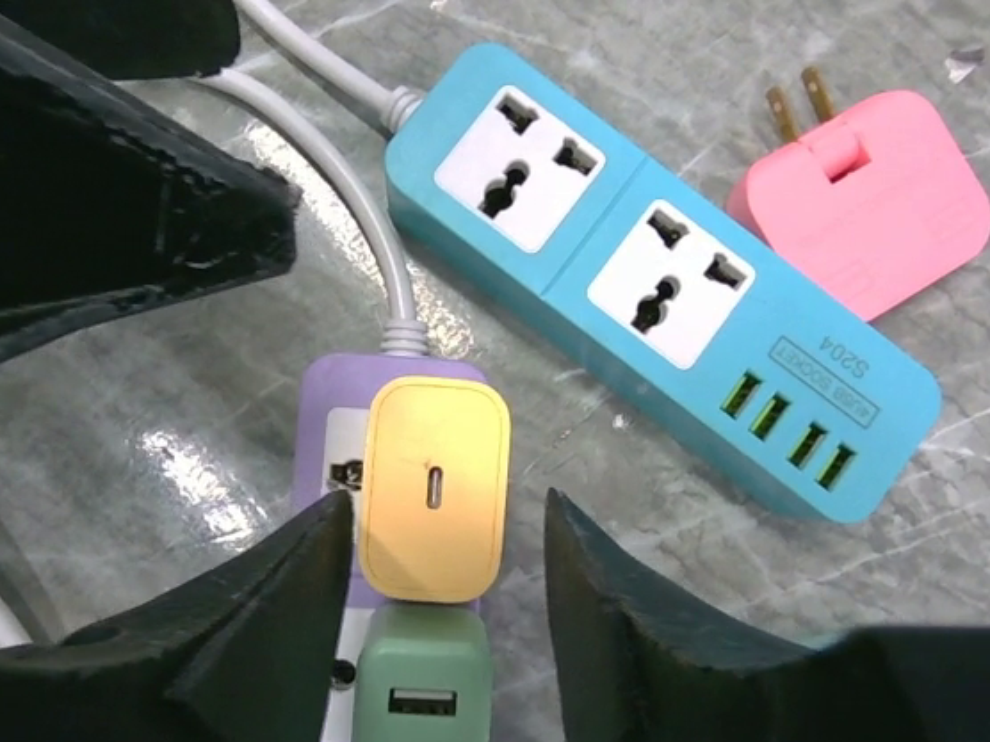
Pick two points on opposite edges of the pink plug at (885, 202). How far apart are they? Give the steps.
Actual size ~ 7.1 cm
Endpoints: (771, 111), (962, 264)
Apparent size = sqrt((962 - 771)**2 + (264 - 111)**2) = 245 px
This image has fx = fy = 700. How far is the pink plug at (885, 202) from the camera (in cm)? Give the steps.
Depth = focal length * actual size / apparent size = 700 * 7.1 / 245 = 20.3 cm
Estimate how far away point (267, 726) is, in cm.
9.2
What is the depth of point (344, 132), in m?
0.210
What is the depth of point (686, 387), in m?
0.180
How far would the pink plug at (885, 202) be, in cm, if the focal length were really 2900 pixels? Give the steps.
Depth = focal length * actual size / apparent size = 2900 * 7.1 / 245 = 84.0 cm
